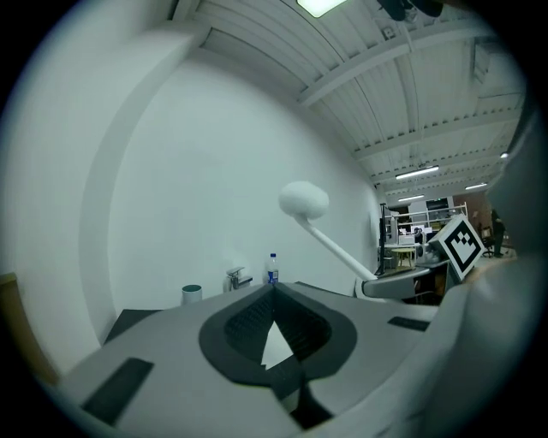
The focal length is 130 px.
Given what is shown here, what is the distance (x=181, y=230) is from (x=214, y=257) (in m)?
0.227

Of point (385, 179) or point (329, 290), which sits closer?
point (329, 290)

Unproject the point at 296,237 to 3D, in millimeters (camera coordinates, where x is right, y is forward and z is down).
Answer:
(189, 1127, 166)

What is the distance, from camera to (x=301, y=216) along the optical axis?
0.915 ft

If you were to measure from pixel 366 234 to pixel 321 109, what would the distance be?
2.968 meters

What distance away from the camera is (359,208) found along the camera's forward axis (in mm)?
2583

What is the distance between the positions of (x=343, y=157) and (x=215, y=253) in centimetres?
280.7

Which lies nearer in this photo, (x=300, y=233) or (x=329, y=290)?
(x=300, y=233)

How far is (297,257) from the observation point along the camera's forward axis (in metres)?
1.110

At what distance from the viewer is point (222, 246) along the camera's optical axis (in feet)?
2.314

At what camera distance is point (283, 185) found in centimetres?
108.7

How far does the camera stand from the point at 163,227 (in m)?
0.512

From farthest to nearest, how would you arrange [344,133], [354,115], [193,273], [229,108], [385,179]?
[385,179]
[344,133]
[354,115]
[229,108]
[193,273]

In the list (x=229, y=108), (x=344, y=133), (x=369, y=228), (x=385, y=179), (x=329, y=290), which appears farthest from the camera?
(x=385, y=179)

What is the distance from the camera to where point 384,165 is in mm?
3324

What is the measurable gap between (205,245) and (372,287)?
71.9 centimetres

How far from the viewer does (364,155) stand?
9.006 feet

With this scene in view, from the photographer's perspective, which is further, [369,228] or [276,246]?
[369,228]

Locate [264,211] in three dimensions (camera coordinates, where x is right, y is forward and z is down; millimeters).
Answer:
(-81, 926, -51)

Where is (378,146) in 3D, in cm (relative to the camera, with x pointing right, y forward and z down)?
(253.7, 242.6, -177.3)

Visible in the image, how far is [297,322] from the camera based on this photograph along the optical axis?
70mm

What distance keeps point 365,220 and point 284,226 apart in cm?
281.8

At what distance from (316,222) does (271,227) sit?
64.2 cm
